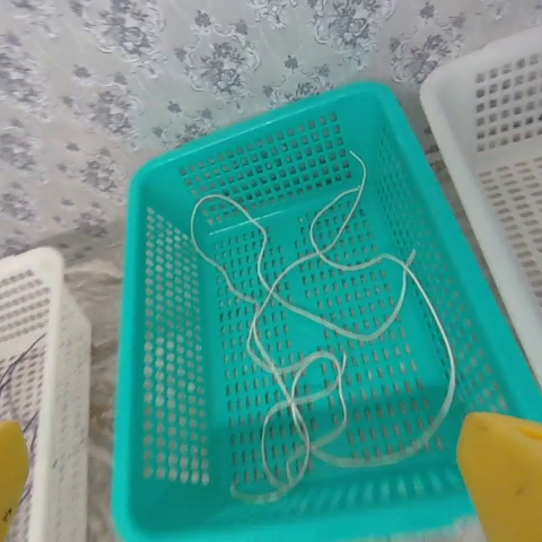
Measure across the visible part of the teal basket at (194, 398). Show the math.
Real size ≈ 26.9 cm
Edges: (123, 314), (499, 310)
Size in pixels = √((499 − 123)² + (314 − 310)²) = 376 px
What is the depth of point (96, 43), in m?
0.364
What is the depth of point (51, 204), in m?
0.516
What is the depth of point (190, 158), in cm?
44.4
